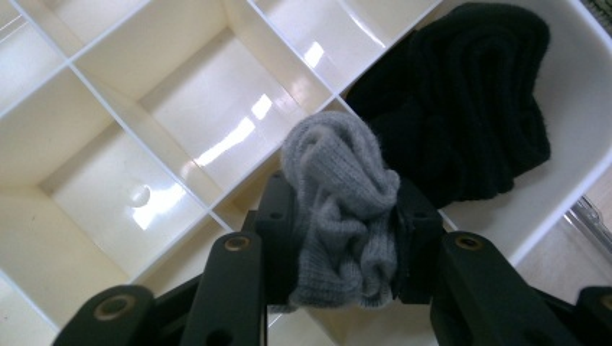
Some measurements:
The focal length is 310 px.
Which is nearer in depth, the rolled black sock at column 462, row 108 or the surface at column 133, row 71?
the rolled black sock at column 462, row 108
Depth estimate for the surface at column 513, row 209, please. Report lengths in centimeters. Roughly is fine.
9 centimeters
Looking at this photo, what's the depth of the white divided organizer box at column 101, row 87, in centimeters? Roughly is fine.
11 centimeters
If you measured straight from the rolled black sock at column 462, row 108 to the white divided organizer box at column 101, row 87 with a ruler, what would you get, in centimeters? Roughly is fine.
12 centimeters
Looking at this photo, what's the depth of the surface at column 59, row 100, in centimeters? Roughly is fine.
11 centimeters
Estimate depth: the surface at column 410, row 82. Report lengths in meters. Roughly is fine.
0.11 meters
